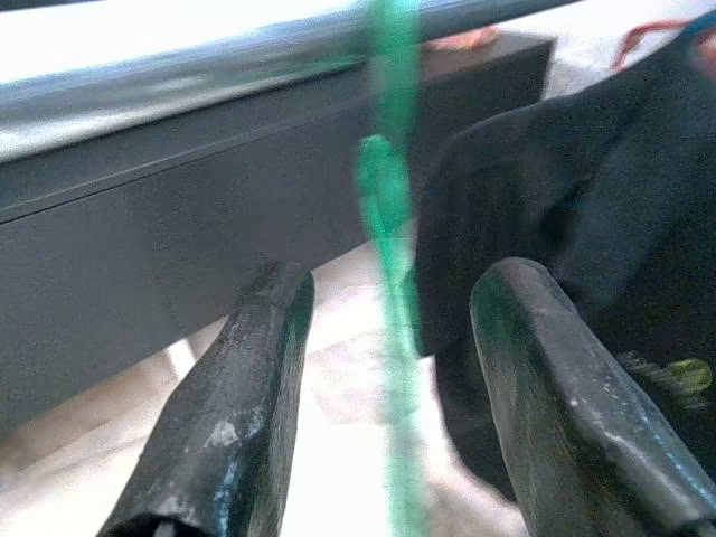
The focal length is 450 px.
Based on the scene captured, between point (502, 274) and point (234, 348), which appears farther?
point (502, 274)

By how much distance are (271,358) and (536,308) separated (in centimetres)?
4.5

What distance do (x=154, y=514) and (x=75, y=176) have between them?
0.61 metres

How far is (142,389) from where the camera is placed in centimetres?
96.8

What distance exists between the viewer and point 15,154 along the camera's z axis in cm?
60.3

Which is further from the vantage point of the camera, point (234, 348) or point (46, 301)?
point (46, 301)

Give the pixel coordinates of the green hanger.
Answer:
(387, 201)

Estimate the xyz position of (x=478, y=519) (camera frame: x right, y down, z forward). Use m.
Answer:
(0.198, 0.425, 0.772)

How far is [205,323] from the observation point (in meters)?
0.80

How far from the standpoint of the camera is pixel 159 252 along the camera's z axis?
67.1 cm

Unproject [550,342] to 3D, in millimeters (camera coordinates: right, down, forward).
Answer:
(28, 11, 67)

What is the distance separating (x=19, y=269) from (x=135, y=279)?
0.479 feet

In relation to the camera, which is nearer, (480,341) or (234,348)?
(234,348)

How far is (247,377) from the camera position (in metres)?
0.06

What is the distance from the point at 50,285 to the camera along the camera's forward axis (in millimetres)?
583

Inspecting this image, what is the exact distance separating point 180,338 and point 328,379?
0.34 m

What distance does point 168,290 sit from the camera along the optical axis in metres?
0.71

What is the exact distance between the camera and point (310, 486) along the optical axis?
0.81 meters
